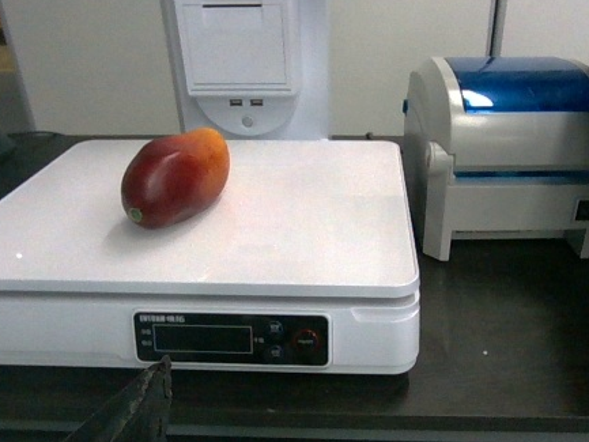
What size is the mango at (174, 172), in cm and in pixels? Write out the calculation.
Physical size ~ 6.8 cm
Endpoints: (166, 136), (185, 220)
Size in pixels = sqrt((185 - 166)**2 + (220 - 136)**2) = 86 px
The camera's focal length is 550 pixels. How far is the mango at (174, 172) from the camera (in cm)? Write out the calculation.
Distance = focal length * physical size / size in pixels = 550 * 6.8 / 86 = 43.5 cm
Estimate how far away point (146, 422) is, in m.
0.086
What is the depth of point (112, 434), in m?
0.078
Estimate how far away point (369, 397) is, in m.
0.391
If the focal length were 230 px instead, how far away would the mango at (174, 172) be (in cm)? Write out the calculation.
Distance = focal length * physical size / size in pixels = 230 * 6.8 / 86 = 18.2 cm
